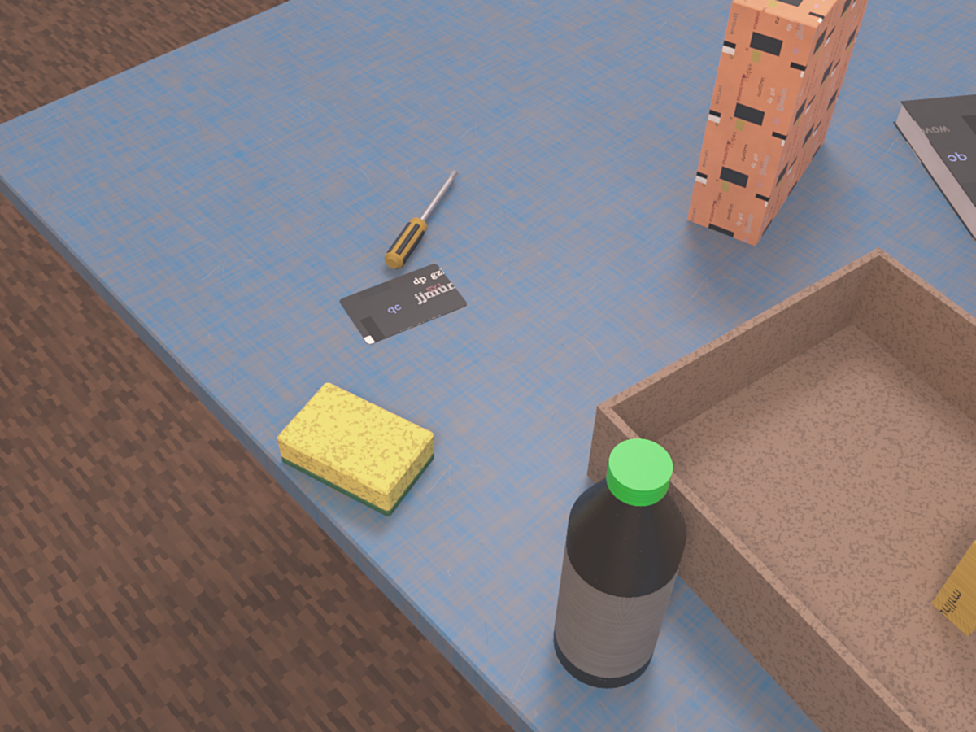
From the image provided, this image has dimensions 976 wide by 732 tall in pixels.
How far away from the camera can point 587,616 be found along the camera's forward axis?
1.840ft

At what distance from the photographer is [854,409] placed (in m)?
0.753

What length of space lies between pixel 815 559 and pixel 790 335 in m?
0.166

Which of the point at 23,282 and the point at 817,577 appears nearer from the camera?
the point at 817,577

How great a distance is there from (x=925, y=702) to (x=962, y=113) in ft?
1.876

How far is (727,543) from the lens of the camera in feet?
1.963

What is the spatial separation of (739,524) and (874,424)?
13.7cm

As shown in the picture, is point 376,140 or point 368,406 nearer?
point 368,406

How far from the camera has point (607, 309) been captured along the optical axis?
818mm

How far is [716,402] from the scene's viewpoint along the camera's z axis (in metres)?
0.750

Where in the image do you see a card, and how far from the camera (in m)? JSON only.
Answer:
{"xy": [402, 303], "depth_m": 0.818}

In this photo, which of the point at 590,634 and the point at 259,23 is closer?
the point at 590,634

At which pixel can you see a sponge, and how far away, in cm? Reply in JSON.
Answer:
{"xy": [357, 448], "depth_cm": 69.2}

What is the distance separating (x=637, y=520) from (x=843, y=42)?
51.2cm

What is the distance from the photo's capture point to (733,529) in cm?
68.6

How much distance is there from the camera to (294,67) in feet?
3.367

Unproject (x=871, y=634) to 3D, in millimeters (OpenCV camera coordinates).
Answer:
(232, 163, 638)

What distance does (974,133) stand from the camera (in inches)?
36.74

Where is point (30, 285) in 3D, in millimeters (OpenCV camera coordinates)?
(-846, -150, 1948)
